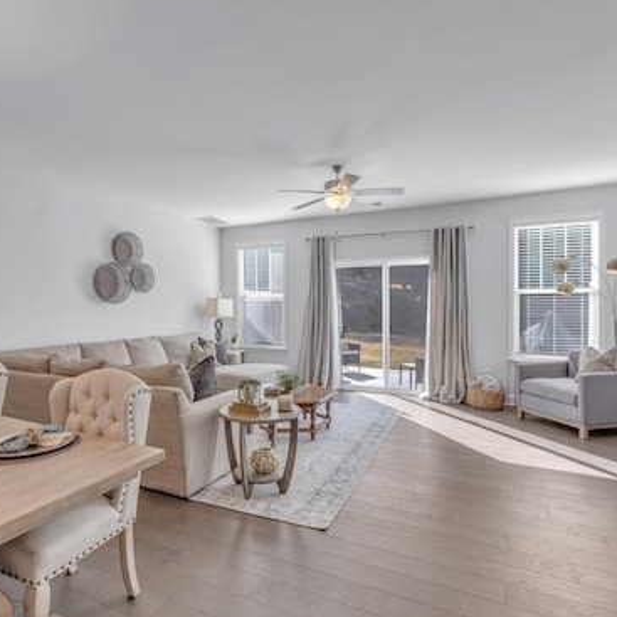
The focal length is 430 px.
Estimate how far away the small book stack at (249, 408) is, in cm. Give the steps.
Edge pixels: (228, 408), (270, 409)
Actual size ≈ 29.7 cm
Apparent size = √((270 - 228)² + (409 - 408)²) = 42 px
Distance from the camera = focal length · actual size / apparent size = 430 · 29.7 / 42 = 304.1 cm
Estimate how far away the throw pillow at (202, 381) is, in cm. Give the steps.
Edge pixels: (203, 358), (203, 399)
Actual size ≈ 31.6 cm
Apparent size = 399 - 358 = 41 px
Distance from the camera = focal length · actual size / apparent size = 430 · 31.6 / 41 = 331.4 cm
